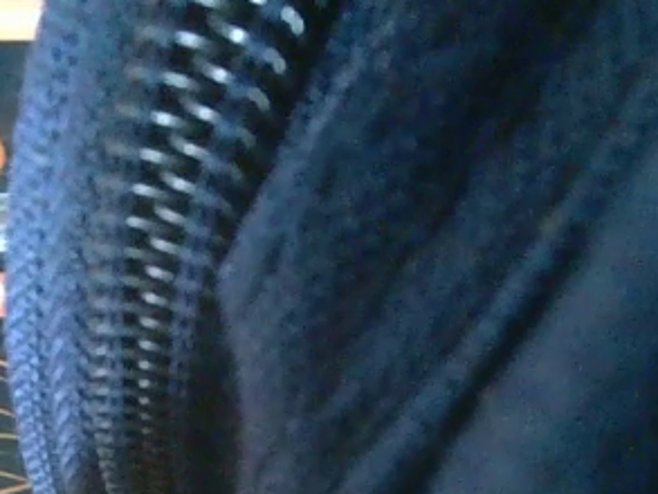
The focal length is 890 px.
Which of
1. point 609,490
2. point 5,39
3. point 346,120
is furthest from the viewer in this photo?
point 5,39

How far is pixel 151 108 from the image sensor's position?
0.093 meters

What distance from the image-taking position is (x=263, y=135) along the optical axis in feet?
0.300

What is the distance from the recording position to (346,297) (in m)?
0.083

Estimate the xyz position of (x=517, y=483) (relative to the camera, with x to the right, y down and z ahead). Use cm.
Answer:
(1.4, 1.7, 6.6)

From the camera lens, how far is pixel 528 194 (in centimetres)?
7.7

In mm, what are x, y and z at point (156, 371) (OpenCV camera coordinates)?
(-20, 14, 99)

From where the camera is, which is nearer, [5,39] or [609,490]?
[609,490]

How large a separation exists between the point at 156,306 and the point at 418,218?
0.106ft

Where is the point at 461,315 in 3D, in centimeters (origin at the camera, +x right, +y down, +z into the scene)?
(1.1, 0.6, 7.6)

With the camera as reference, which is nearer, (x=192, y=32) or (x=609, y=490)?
(x=609, y=490)

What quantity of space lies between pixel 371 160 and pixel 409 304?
14 mm

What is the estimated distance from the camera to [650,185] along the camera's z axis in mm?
69

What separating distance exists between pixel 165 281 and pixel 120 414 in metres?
0.018

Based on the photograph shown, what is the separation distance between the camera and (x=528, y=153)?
78mm

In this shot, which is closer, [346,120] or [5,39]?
[346,120]

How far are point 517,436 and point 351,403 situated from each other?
0.017 m

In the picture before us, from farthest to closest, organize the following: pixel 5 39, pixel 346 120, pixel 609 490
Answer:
pixel 5 39 > pixel 346 120 > pixel 609 490

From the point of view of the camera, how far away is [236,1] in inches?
3.47

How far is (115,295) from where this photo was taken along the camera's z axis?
0.098m

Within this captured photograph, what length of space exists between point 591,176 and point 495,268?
0.40 inches

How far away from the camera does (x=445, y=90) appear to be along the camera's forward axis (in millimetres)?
82

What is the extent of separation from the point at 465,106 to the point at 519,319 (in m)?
0.020
